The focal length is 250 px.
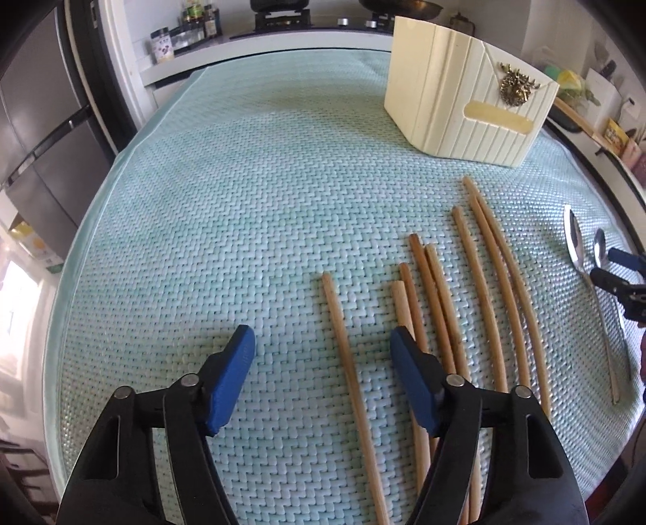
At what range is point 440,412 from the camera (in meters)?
0.063

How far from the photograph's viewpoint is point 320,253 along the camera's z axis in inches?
5.79

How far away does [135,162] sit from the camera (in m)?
0.210

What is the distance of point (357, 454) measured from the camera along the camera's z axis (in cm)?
9.1

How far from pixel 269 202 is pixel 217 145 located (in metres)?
0.110

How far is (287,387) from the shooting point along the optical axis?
4.28 inches

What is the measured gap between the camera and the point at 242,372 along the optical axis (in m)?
0.098

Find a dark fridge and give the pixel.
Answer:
(36,133)

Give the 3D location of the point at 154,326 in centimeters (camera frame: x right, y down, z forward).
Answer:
(-9.9, 3.5, 12.2)

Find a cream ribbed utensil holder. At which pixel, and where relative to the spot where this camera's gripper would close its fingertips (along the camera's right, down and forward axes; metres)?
(465, 99), offset (0.118, -0.171, 0.014)

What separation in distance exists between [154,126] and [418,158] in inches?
14.05

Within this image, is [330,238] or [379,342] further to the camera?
[330,238]

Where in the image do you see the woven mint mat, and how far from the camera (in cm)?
[241, 201], 17.0 cm

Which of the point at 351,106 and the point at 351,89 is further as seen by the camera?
the point at 351,89

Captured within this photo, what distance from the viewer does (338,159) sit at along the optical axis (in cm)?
19.3

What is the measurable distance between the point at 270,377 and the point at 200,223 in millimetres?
115

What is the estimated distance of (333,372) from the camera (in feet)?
0.370

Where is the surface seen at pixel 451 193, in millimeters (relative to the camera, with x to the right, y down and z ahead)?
(106, -59, 176)

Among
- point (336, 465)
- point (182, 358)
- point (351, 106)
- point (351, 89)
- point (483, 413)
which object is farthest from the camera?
point (351, 89)

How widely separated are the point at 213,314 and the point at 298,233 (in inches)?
2.80
